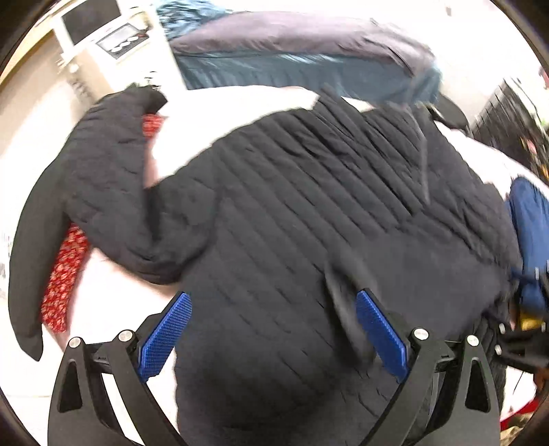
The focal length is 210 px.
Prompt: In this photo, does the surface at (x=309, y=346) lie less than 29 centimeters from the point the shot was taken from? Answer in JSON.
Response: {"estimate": true}

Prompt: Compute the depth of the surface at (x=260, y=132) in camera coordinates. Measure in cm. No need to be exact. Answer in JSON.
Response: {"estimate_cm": 27}

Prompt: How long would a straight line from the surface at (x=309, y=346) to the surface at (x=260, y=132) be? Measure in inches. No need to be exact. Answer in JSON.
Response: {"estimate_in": 11}

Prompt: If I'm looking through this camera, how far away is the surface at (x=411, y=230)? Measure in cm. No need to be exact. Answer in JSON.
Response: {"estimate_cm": 21}

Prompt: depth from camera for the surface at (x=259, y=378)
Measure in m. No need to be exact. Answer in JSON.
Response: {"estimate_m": 0.18}

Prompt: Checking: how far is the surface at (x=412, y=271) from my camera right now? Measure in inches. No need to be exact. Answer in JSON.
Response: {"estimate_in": 8}

